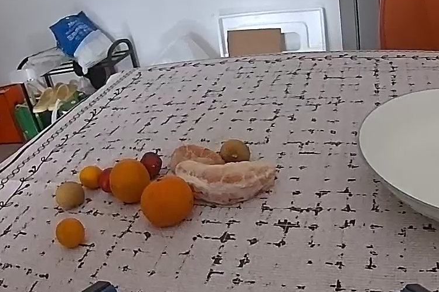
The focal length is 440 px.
Input: What's the actual width across the fruit at pixel (168, 201)?
Output: Maybe 1.7 inches.
Input: Depth to the fruit at pixel (168, 201), please.
Output: 13.3 inches from the camera.
